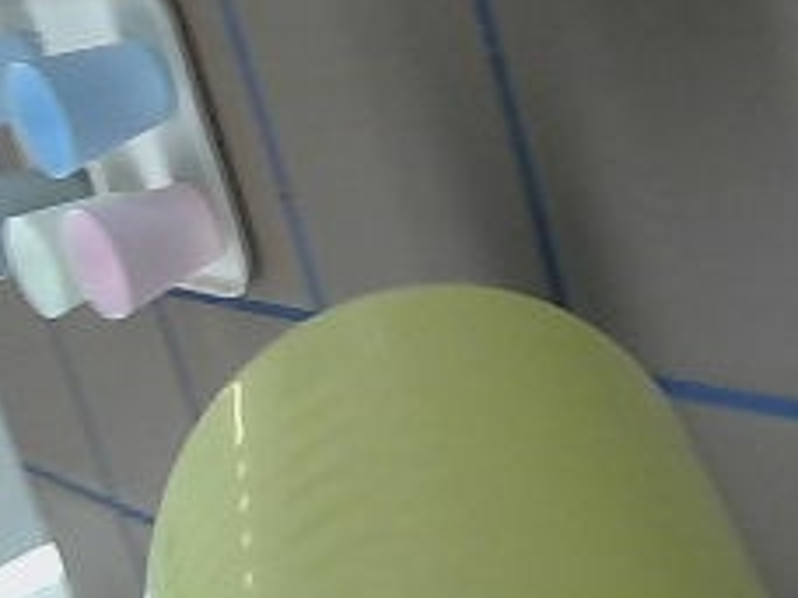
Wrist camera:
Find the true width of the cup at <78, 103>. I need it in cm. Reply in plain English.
From the image, the width of the cup at <78, 103> is estimated at 6.5 cm.
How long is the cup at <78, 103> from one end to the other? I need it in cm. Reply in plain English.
In real life, the cup at <78, 103> is about 10.0 cm long.
